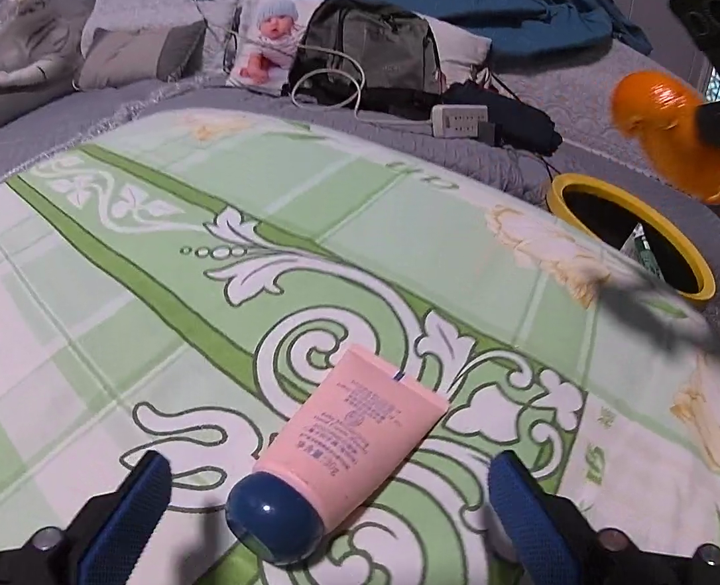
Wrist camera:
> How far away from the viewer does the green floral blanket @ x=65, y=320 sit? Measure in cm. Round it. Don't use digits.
Seventeen centimetres.
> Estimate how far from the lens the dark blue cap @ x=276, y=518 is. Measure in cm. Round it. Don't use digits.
Ten centimetres.
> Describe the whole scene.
A pink tube with a dark blue cap lies on a green and white patterned cloth, between the two jaws of a gripper. Behind it are a backpack, a power strip and a picture of a baby on a grey bed or couch. On the right are a round container with a yellow rim and a shiny orange object.
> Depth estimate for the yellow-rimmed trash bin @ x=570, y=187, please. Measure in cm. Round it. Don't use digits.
Fifty-two centimetres.
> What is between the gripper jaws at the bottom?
A pink tube with a blue cap
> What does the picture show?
A gripper is positioned over a pink tube lying on a green and white patterned cloth, with household items in the background.
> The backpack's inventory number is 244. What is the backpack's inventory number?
The backpack's inventory number is 244.
